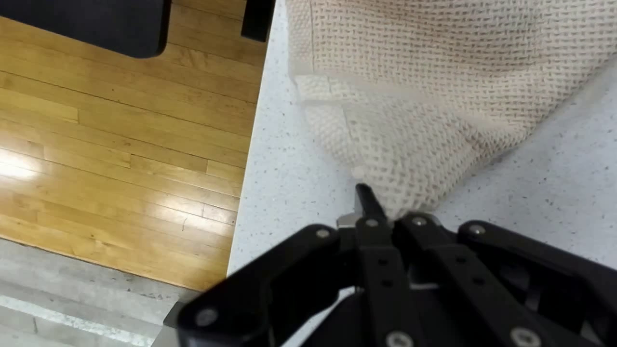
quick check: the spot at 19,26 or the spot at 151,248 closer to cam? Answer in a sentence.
The spot at 19,26 is closest.

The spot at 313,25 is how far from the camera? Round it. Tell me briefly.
About 0.22 m.

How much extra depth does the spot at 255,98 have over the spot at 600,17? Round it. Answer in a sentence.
My estimate is 0.92 m.

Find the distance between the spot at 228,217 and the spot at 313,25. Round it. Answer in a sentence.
It comes to 1.16 m.

